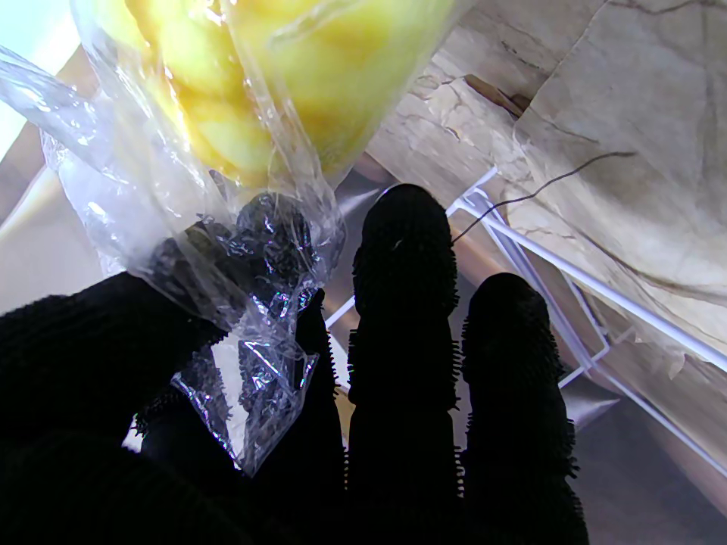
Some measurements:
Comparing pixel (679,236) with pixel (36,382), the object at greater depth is pixel (679,236).
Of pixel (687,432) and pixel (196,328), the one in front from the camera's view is pixel (196,328).
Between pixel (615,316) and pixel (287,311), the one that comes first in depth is pixel (287,311).
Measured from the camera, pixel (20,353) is 0.056 m away.
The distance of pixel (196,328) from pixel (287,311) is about 0.022 m.
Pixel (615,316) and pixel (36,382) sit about 0.350 m from each other.
